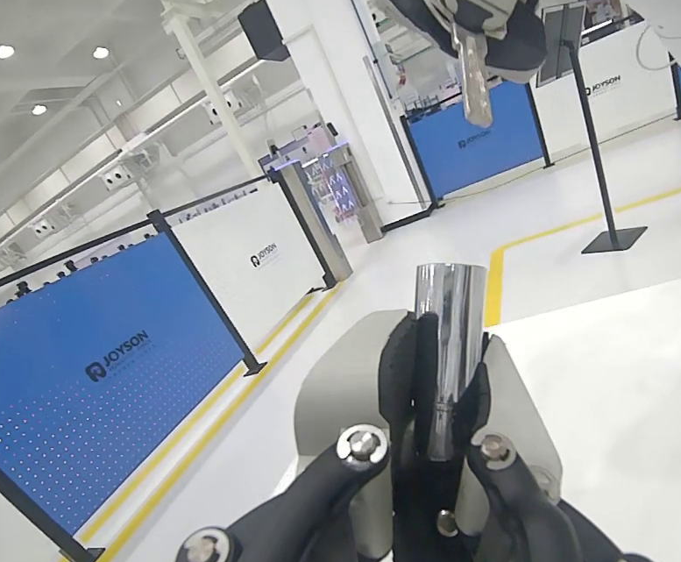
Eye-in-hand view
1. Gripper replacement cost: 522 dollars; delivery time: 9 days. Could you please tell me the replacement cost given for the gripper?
522 dollars
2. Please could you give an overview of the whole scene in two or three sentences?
The view is tilted and looks out over a black and grey gripper in a bright, white indoor space. Blue and white barrier panels printed with the name JOYSON stand between black posts, and yellow lines run along the pale floor. Part of another dark and grey mechanism holding a shiny object is visible at the top.
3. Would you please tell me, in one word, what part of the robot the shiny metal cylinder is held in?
Gripper
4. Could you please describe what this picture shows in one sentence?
A robotic gripper holds a shiny metal cylinder in a bright indoor space with blue and white barrier panels and yellow floor lines.
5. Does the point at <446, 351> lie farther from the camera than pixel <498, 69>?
Nope.
